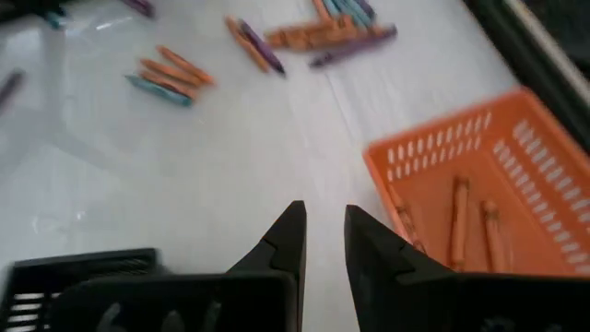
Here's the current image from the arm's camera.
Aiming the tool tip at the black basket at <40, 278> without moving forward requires 19.6 cm left and 9.4 cm down.
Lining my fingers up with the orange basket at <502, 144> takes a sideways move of 13.9 cm right.
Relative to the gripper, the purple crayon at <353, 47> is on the right.
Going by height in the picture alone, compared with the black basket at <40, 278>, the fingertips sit higher.
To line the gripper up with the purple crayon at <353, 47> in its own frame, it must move 6.3 cm up.
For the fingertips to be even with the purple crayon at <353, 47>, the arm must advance 21.5 cm.
